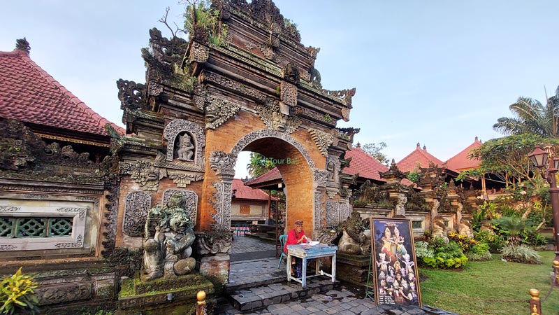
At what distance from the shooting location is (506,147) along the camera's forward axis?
14086 millimetres

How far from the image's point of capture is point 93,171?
4.46 meters

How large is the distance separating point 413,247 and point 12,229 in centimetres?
656

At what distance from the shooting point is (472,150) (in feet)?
50.1

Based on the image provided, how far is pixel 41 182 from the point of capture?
3.99m

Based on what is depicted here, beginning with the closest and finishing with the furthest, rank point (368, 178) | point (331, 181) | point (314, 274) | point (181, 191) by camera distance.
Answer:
1. point (181, 191)
2. point (314, 274)
3. point (331, 181)
4. point (368, 178)

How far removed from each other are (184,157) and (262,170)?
54.3 feet

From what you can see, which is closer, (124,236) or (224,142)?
(124,236)

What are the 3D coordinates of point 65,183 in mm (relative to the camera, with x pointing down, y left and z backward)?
(402, 3376, -4148)

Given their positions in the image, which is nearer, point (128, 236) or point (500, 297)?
point (128, 236)

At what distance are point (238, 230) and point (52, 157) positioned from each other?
13.5 meters

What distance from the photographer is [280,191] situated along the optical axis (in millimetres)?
15594

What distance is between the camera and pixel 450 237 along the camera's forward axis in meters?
11.2

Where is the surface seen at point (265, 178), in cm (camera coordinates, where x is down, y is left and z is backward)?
(103, 72, -1316)

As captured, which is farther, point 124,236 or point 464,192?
point 464,192

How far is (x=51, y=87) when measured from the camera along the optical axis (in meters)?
7.46

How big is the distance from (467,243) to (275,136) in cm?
989

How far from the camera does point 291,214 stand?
7.83 meters

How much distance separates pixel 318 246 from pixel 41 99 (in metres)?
7.87

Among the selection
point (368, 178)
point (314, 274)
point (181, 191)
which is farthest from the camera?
point (368, 178)

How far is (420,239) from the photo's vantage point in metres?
10.4

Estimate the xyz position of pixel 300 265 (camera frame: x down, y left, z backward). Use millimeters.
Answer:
(2404, -459, -5859)

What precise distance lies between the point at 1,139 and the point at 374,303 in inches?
265
